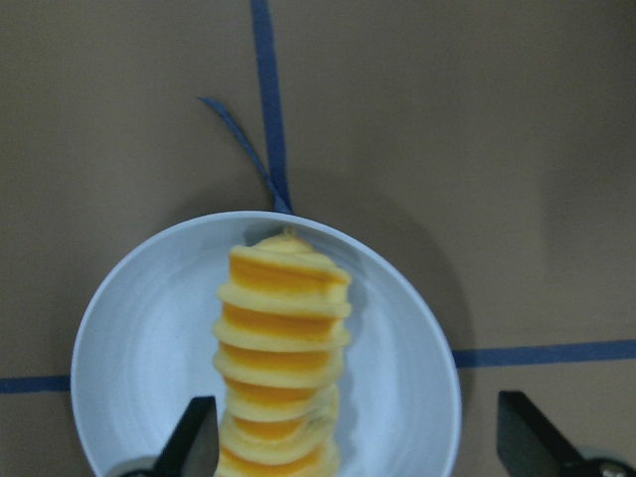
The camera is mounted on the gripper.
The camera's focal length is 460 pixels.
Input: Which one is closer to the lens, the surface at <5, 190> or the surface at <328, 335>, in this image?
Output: The surface at <328, 335>.
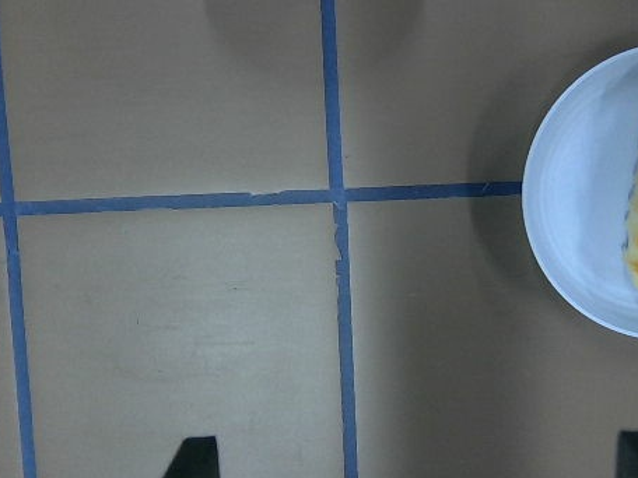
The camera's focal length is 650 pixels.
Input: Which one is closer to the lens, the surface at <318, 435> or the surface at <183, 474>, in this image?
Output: The surface at <183, 474>.
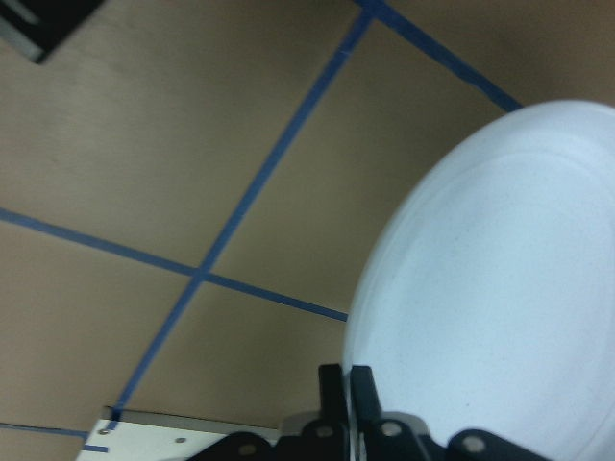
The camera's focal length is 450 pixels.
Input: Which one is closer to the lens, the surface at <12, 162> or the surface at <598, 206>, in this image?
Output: The surface at <598, 206>.
